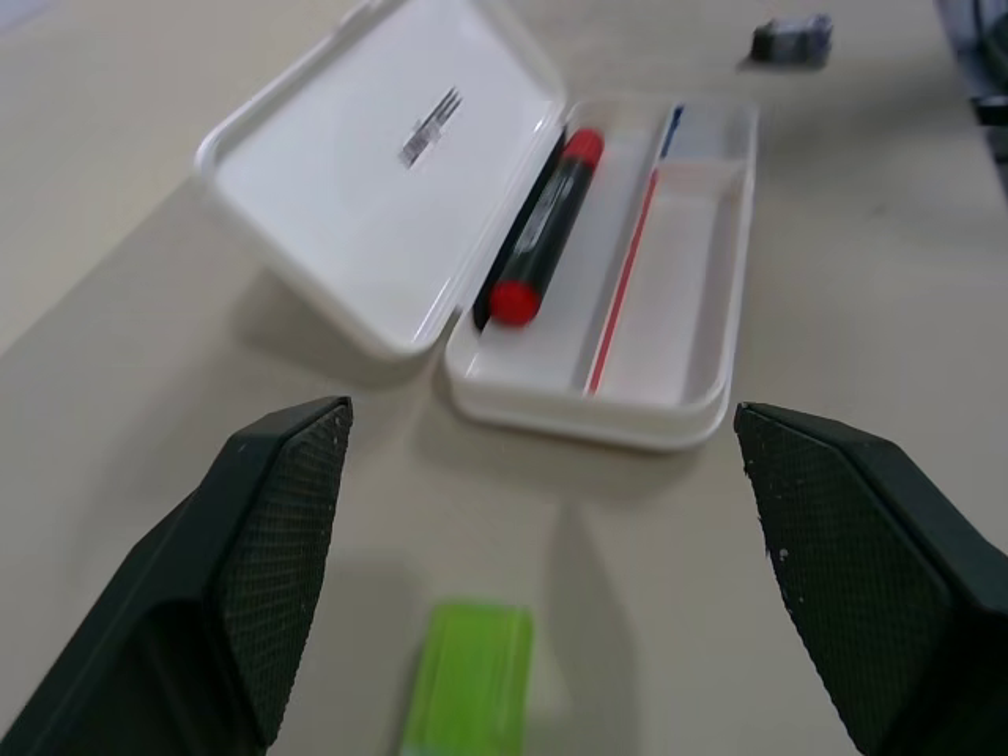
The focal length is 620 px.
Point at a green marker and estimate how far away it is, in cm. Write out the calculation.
Pixel: (468, 679)
Endpoints: (414, 676), (528, 687)
Span in pixels = sqrt((528 - 414)^2 + (687 - 676)^2) = 115 px
Physical span: about 2.6 cm
Distance from the camera = focal length * physical span / span in pixels = 620 * 2.6 / 115 = 14.0 cm
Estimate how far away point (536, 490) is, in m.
0.18
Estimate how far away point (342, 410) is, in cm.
10.0
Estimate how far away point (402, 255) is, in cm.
21.4
